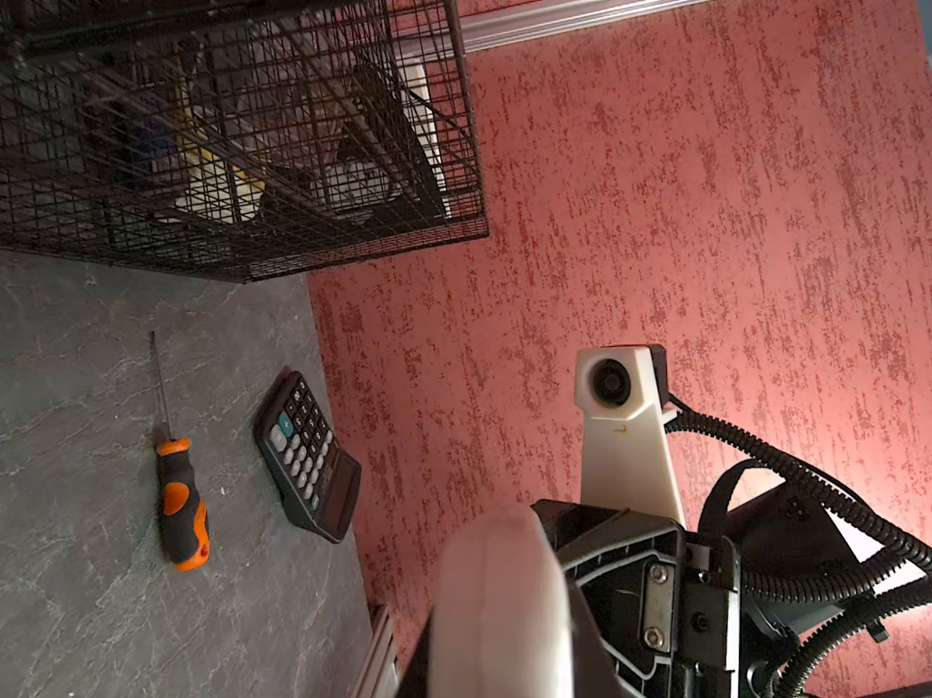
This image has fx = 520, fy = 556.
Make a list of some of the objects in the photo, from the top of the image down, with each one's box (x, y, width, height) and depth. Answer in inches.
orange and black screwdriver: [150, 332, 60, 240]; 13.5 in
black calculator: [254, 372, 107, 171]; 21.4 in

